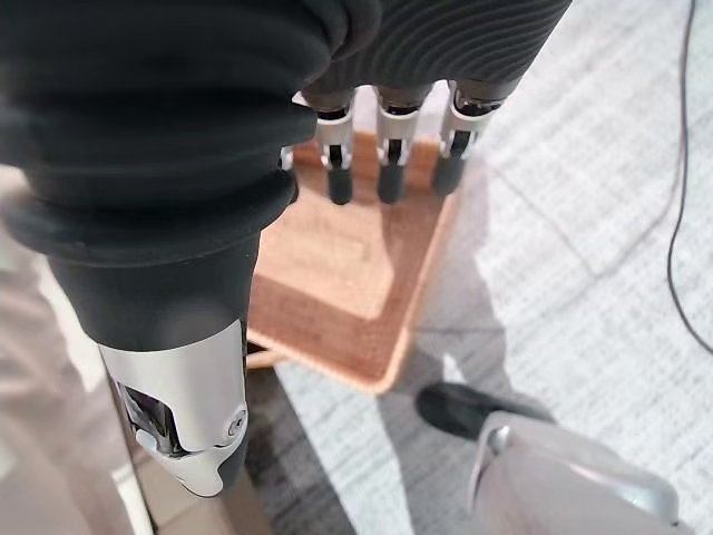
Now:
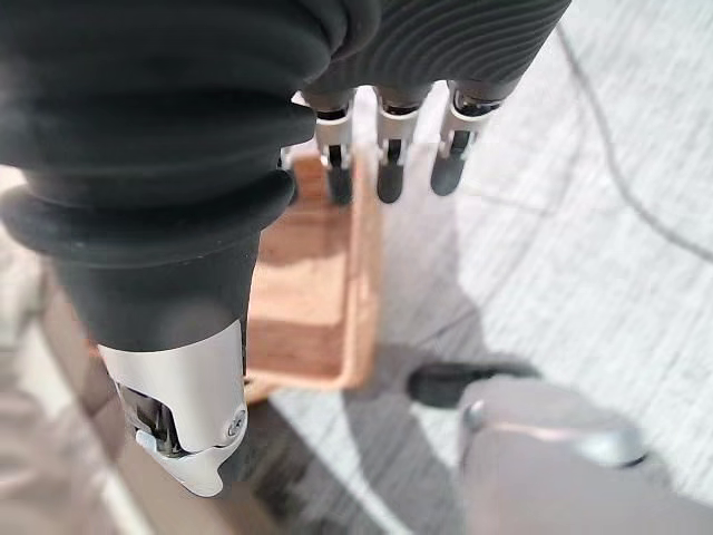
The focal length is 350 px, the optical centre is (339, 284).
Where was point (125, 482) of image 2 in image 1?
[121, 413]
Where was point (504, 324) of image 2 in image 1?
[534, 368]
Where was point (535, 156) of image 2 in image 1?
[620, 207]
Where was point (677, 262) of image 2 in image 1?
out of view
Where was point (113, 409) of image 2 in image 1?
hidden
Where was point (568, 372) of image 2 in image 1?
[586, 434]
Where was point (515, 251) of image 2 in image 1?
[570, 298]
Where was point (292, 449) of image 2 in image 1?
[283, 424]
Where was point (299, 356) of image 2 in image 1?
[323, 338]
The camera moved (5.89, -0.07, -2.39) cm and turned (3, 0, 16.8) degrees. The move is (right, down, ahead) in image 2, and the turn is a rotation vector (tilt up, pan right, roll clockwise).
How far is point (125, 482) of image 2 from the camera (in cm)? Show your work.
In image 1: (121, 413)
Lens distortion: small
With the camera's turn undone = (121, 413) rotated by (-3, 0, -16.8) degrees = (166, 494)
Shift in x = 166 − 125 = 41 px
Pixels from centre = 166 − 339 = -173 px
Depth = (focal length × move right − pixels from centre × move ahead) ÷ shift = (350 × 5.89 − (-173) × (-2.39)) ÷ 41 = (2061.5 − 413.47) ÷ 41 = 1648.03 ÷ 41 = 40.2 cm
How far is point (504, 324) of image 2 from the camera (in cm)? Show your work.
In image 1: (534, 368)
Lens distortion: small
With the camera's turn undone = (534, 368) rotated by (-3, 0, -16.8) degrees = (555, 326)
Shift in x = 555 − 504 = 51 px
Pixels from centre = 555 − 339 = 216 px
Depth = (focal length × move right − pixels from centre × move ahead) ÷ shift = (350 × 5.89 − 216 × (-2.39)) ÷ 51 = (2061.5 − (-516.24)) ÷ 51 = 2577.74 ÷ 51 = 50.5 cm
